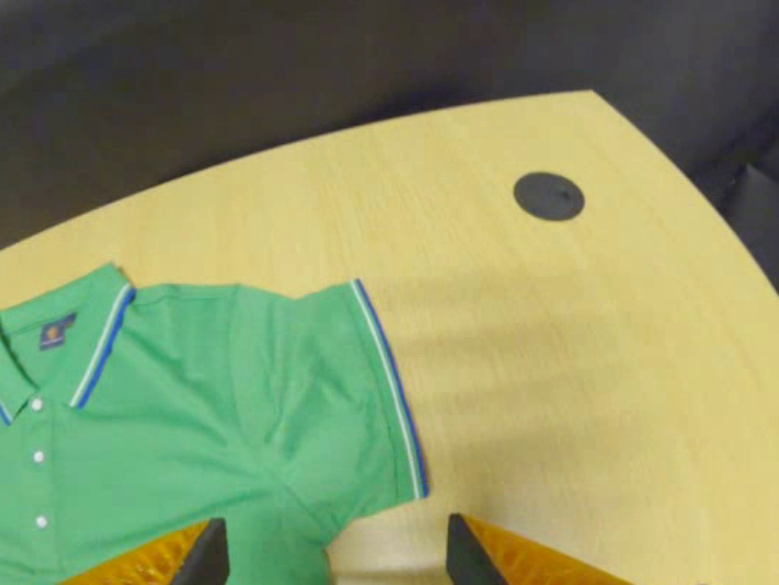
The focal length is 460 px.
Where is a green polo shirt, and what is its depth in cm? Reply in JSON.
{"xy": [163, 407], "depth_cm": 27.6}
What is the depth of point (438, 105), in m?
0.385
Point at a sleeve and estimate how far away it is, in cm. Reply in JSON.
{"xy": [323, 407], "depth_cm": 26.1}
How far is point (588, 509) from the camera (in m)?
0.191
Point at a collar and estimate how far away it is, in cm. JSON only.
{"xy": [92, 298], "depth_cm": 34.2}
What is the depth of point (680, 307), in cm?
23.1
